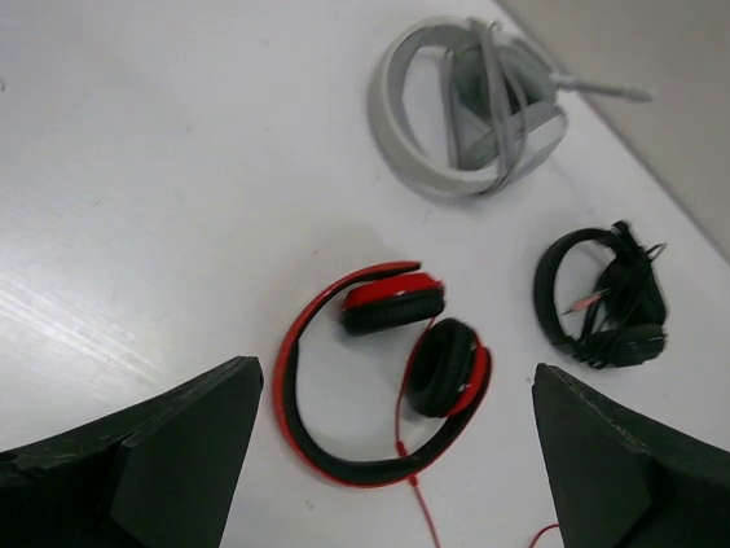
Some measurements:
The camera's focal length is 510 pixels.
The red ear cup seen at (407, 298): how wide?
Something like 3.8cm.

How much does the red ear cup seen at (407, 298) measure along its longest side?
I make the red ear cup seen at (407, 298) about 8.4cm.

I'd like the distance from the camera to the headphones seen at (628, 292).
Maybe 59.2cm.

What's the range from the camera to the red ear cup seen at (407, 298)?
Roughly 39.8cm.

